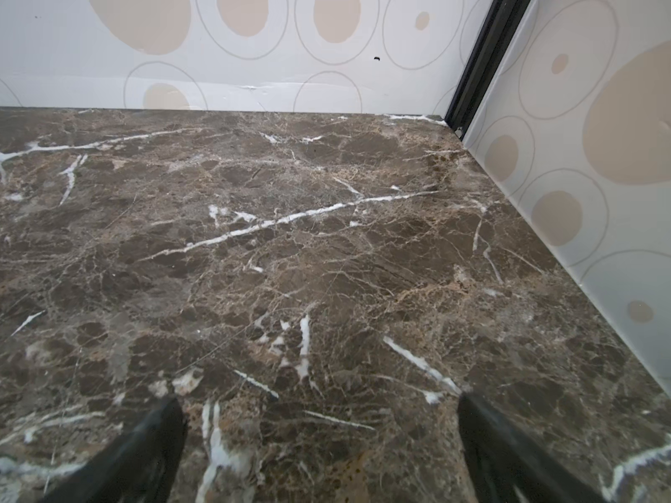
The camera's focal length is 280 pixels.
From the camera's viewpoint, the closer of point 52,342 and point 232,107 is point 52,342.
The distance between the lens and point 393,146 is 34.9 centimeters.
Between point 342,73 and point 633,452, the one more in the foreground is point 633,452.
Of point 211,245 and point 635,41, the one with the larger depth is point 635,41.
The distance separating point 211,245 and point 635,41 is roughly 40.2 centimeters.
From point 232,107 to point 52,342 it is 33.3 centimeters.
